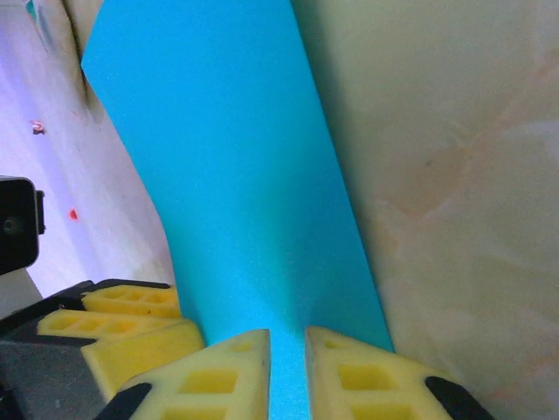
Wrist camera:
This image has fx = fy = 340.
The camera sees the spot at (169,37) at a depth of 9.3 centimeters.
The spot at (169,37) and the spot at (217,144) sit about 3.2 centimeters from each other.
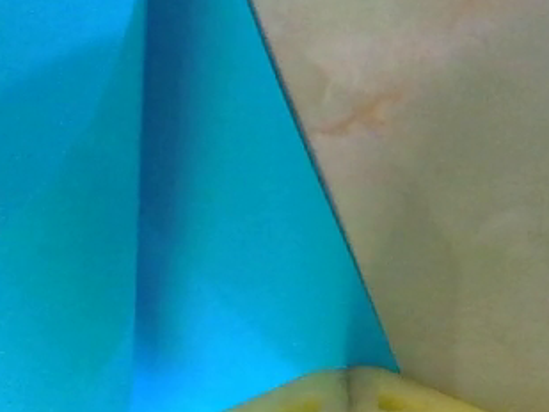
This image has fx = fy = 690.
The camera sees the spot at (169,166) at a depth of 10.0 centimeters.
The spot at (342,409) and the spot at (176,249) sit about 3.8 centimeters from each other.
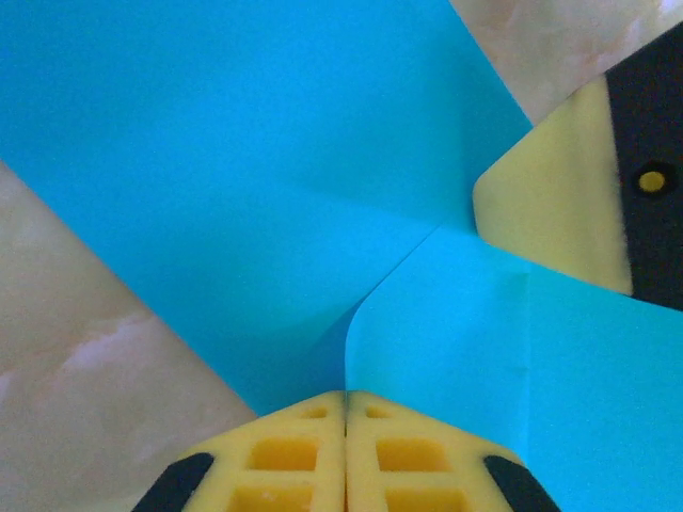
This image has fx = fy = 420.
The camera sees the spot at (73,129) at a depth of 8.0 centimeters.
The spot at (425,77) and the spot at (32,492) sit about 12.0 centimeters from each other.
